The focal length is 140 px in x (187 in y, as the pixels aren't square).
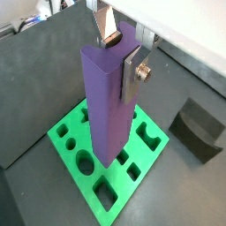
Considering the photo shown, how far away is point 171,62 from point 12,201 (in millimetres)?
632

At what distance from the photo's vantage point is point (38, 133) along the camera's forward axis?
394 millimetres

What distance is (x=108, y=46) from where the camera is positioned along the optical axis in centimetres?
13.2

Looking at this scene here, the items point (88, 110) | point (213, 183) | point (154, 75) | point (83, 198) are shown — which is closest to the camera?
point (88, 110)

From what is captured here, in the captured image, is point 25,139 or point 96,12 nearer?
point 96,12

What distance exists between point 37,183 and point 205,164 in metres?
0.457

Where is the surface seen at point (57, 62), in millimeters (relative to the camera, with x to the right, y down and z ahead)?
(-156, -116, 410)

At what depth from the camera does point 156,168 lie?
37.9 cm

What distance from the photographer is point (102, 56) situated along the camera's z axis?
126 mm

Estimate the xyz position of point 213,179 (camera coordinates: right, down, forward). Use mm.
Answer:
(280, 133, 370)

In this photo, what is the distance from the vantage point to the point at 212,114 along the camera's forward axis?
0.463m

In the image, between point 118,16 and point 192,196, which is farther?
point 118,16

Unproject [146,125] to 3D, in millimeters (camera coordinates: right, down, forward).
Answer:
(100, 23, 385)

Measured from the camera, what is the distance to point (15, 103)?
1.181ft

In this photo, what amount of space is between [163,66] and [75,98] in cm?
36.2

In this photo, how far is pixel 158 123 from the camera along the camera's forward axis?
17.38 inches

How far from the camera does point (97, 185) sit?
1.106ft

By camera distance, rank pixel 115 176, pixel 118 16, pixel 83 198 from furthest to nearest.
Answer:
pixel 118 16
pixel 83 198
pixel 115 176

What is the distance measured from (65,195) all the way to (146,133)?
239 millimetres

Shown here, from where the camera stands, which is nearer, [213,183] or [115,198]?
[115,198]

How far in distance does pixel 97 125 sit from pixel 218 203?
1.213 feet

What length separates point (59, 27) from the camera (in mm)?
407

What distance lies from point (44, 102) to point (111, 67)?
33.8 cm
